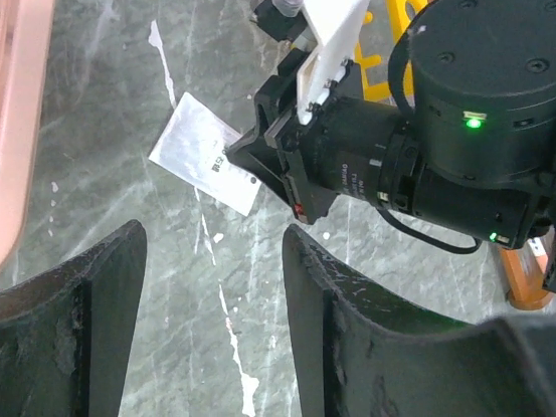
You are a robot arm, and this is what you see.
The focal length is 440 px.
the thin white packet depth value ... 34.4 cm.
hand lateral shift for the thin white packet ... 2.4 cm left.
